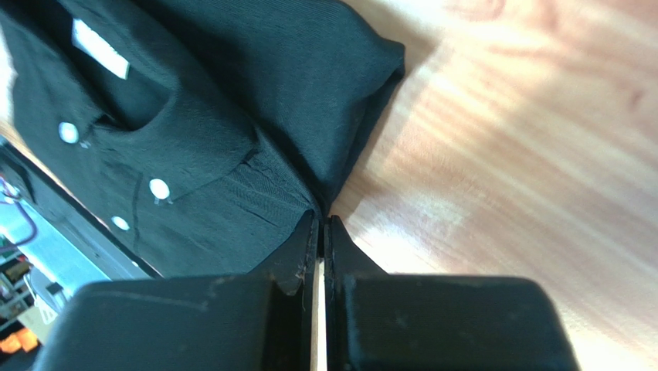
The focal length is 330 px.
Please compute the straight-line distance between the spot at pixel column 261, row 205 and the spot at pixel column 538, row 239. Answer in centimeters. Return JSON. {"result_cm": 11.9}
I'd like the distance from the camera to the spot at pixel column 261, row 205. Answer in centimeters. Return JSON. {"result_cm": 16.6}
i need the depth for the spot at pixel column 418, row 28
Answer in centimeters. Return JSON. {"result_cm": 10.3}
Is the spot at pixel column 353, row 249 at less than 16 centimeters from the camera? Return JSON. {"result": true}
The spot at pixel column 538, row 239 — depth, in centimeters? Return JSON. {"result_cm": 11.7}
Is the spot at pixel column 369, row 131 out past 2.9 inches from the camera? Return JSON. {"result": true}
